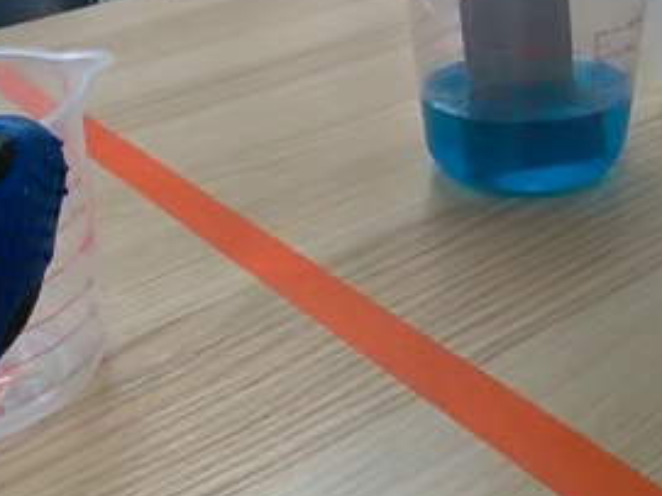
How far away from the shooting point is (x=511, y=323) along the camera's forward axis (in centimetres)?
29.2

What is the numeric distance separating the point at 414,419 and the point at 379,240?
97 mm

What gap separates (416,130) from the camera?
1.392 ft

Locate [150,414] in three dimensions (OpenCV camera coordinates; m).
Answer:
(-0.049, 0.045, 0.264)

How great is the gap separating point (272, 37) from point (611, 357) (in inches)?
13.68

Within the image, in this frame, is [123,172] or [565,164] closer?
[565,164]

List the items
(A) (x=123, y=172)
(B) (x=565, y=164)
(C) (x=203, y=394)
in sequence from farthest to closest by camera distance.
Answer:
(A) (x=123, y=172) → (B) (x=565, y=164) → (C) (x=203, y=394)

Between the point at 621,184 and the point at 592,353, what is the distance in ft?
0.369

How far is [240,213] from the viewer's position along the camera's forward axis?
365mm

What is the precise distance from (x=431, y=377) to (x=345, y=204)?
0.112 metres

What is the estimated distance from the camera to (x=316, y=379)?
0.273m

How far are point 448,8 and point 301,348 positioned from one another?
0.128 meters

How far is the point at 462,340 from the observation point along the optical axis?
28.6 centimetres

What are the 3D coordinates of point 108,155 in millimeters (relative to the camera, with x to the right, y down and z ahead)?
(-99, -42, 423)

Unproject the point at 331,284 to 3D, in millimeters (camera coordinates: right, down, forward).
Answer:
(0, 12, 317)

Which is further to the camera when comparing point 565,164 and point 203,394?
point 565,164

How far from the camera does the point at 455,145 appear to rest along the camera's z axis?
357 mm

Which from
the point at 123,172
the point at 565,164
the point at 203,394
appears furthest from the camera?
the point at 123,172

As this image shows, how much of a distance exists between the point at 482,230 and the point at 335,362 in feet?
0.295

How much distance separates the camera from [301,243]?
1.124ft

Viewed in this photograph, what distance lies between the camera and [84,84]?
241 millimetres

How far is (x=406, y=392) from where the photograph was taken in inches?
10.49
